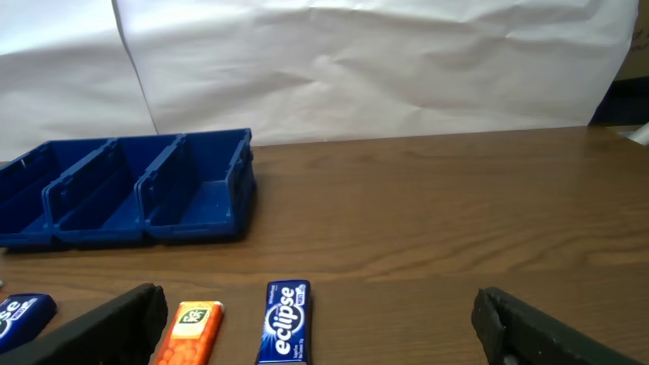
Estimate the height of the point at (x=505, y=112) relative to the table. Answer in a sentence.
The point at (x=505, y=112) is 3.9 cm above the table.
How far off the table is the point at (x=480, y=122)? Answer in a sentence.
Measured up from the table, the point at (x=480, y=122) is at 2.3 cm.
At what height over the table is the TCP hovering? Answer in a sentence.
To bring its tips level with the table, the hand must descend 16.6 cm.
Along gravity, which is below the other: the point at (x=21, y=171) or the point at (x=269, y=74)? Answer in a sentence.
The one that's lower is the point at (x=21, y=171).
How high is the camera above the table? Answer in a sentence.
The camera is 24.3 cm above the table.
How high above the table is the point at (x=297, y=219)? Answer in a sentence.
Measured up from the table, the point at (x=297, y=219) is at 0.0 cm.
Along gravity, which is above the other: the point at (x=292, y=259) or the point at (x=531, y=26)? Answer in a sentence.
Of the point at (x=292, y=259) and the point at (x=531, y=26), the point at (x=531, y=26) is higher.
